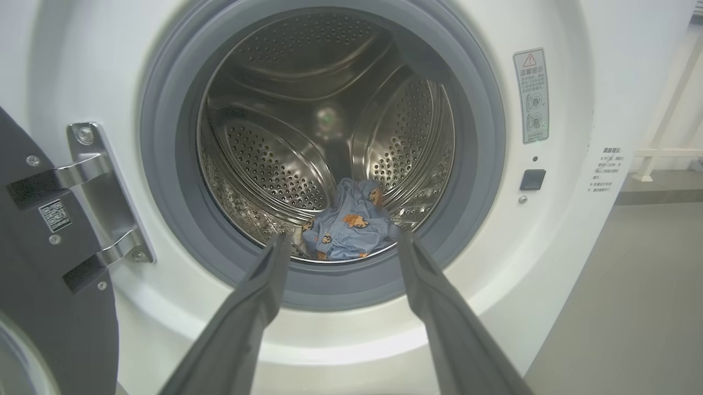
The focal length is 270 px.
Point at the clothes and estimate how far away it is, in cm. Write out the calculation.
Pixel: (348, 227)
Endpoints: (301, 239), (381, 206)
Span in pixels = √((381 − 301)² + (239 − 206)²) = 87 px
True span ≈ 14.8 cm
Distance from the camera = focal length × true span / span in pixels = 270 × 14.8 / 87 = 45.9 cm
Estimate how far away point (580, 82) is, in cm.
21.6
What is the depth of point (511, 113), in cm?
23.6
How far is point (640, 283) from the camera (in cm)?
71.7
